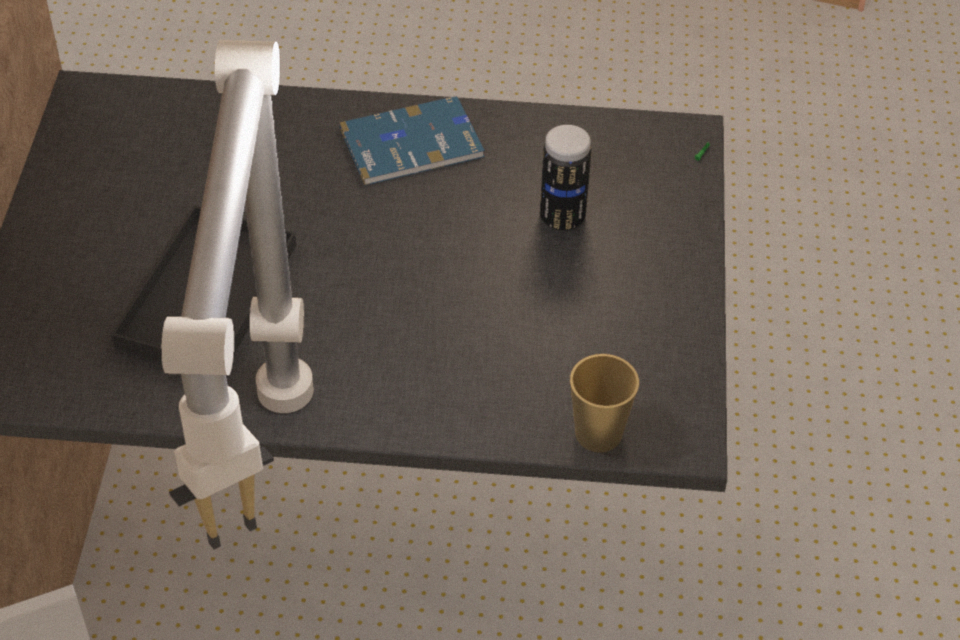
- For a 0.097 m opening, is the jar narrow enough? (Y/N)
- Y
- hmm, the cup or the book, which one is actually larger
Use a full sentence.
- Regardless of how they appear in the image, the bigger of the cup and the book is the book.
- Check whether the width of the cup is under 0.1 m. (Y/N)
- Y
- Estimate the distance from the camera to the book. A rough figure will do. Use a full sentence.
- The camera is separated from the book by 2.5 m.
